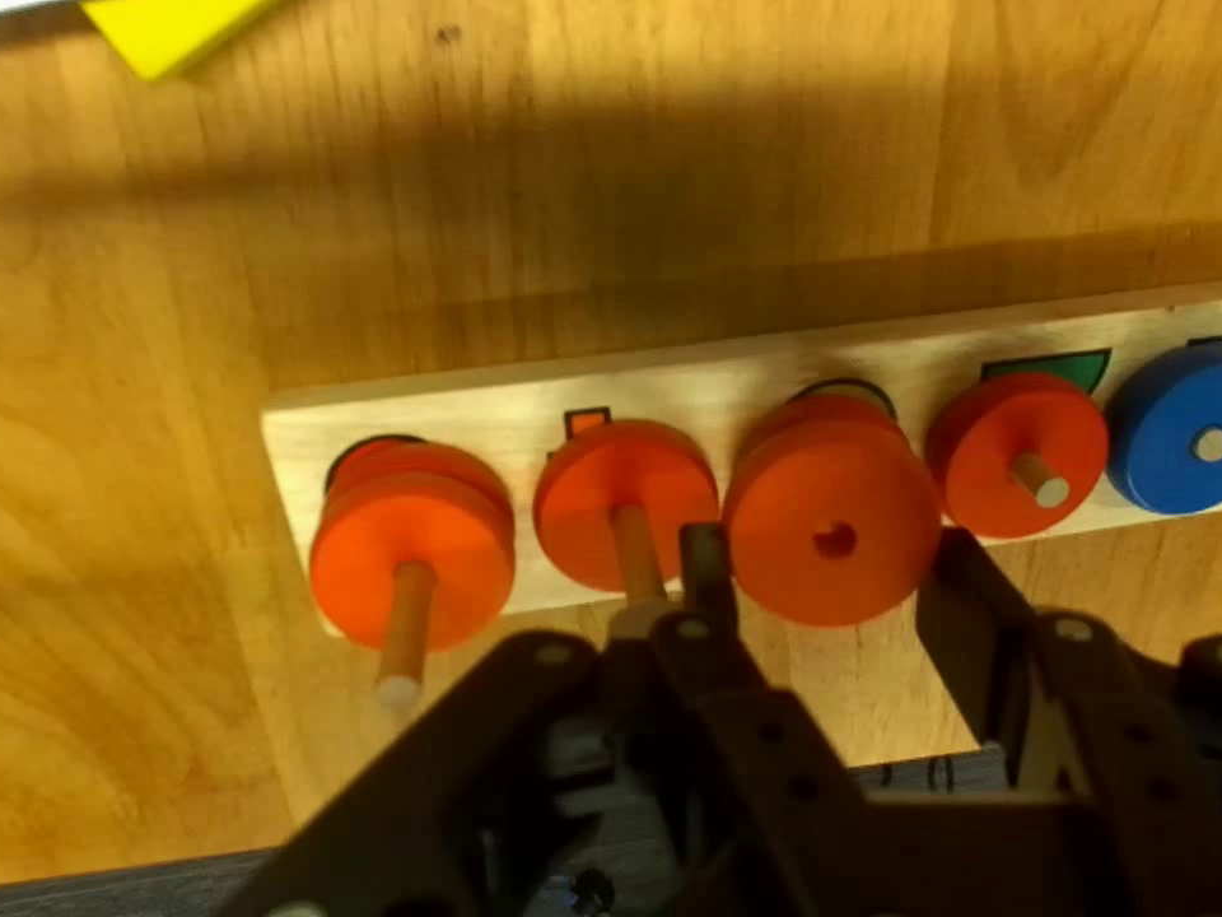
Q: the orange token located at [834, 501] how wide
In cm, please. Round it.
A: 3 centimetres
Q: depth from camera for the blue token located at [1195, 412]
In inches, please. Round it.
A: 7 inches
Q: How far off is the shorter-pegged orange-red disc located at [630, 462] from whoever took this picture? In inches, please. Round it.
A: 7 inches
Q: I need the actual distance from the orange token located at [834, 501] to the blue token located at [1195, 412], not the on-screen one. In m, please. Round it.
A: 0.08 metres
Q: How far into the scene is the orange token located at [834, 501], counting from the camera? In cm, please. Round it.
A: 16 centimetres
